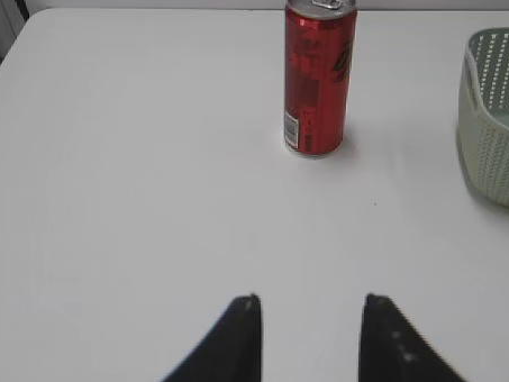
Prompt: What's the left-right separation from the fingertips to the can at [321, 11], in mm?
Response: 12 millimeters to the right

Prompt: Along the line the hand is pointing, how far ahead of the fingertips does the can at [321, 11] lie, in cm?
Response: About 33.8 centimeters

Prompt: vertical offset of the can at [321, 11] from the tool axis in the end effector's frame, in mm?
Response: 53 millimeters up

